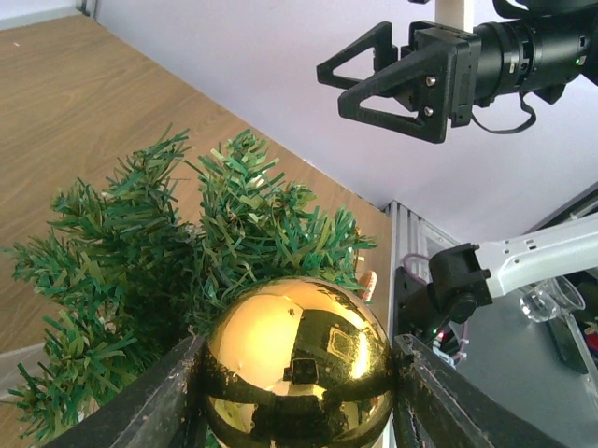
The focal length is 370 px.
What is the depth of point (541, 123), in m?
0.655
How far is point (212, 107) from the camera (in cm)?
67.9
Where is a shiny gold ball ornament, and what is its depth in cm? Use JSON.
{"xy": [297, 359], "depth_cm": 7.7}
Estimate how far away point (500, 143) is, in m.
0.693
